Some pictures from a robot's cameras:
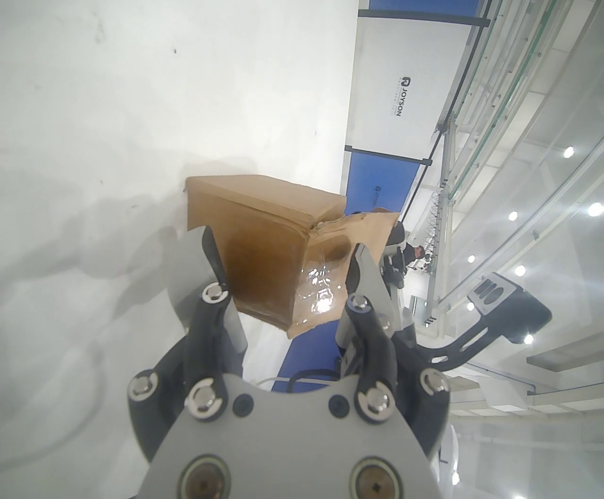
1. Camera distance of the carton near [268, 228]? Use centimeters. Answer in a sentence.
It's roughly 11.6 centimetres from the lens.
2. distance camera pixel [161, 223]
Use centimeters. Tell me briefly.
Roughly 12.3 centimetres.
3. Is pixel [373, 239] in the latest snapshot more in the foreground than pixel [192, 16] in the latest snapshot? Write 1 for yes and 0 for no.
0
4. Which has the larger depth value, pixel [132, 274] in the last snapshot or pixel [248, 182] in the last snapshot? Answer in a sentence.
Pixel [248, 182] in the last snapshot is the more distant one.
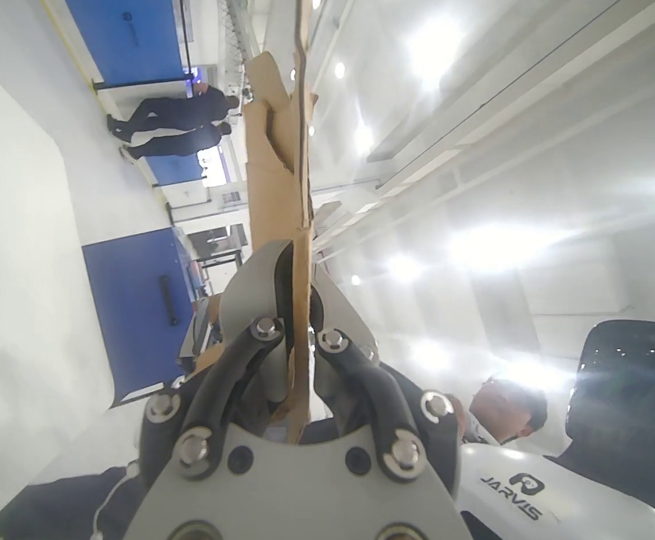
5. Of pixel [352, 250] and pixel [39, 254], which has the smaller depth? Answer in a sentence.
Pixel [39, 254] is closest.
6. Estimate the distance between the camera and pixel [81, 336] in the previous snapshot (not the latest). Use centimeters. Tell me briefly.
9.9 centimetres, roughly.
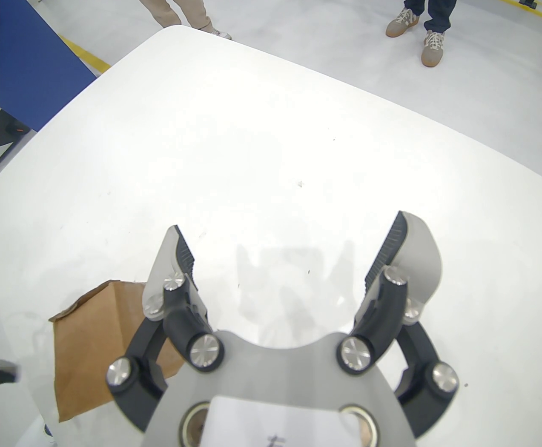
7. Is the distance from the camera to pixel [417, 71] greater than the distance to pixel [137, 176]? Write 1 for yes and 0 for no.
1
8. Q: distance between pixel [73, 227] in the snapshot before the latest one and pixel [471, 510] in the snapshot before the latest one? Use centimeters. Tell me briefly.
Looks like 84.6 centimetres.
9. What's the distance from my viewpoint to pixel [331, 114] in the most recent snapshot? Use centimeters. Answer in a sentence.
The camera is 28.2 centimetres from pixel [331, 114] in the most recent snapshot.
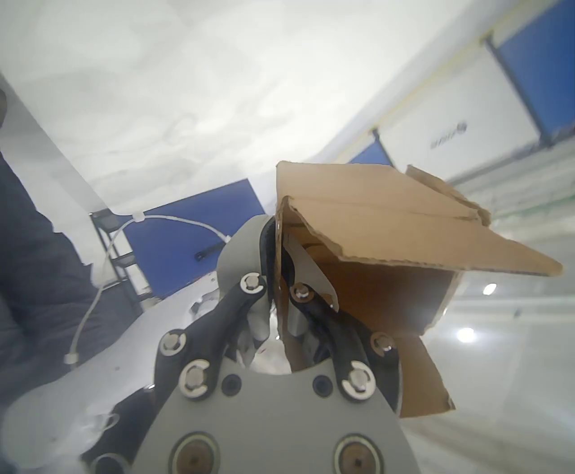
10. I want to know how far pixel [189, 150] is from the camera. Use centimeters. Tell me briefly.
Roughly 36.3 centimetres from the viewpoint.
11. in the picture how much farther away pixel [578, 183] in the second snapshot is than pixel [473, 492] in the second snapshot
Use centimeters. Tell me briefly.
About 324.6 centimetres.
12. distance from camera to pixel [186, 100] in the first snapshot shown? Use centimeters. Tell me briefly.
Roughly 11.3 centimetres.
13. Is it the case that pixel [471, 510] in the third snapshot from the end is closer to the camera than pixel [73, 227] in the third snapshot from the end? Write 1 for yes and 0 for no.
1
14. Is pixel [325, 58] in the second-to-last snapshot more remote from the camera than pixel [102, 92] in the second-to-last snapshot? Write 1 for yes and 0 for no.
1
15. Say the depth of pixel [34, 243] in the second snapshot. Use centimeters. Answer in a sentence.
Its depth is about 39.9 centimetres.
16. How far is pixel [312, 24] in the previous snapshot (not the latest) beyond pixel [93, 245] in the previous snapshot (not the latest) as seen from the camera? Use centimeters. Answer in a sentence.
That's about 113.7 centimetres.
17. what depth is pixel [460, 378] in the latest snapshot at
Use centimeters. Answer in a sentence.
The depth is 341.5 centimetres.
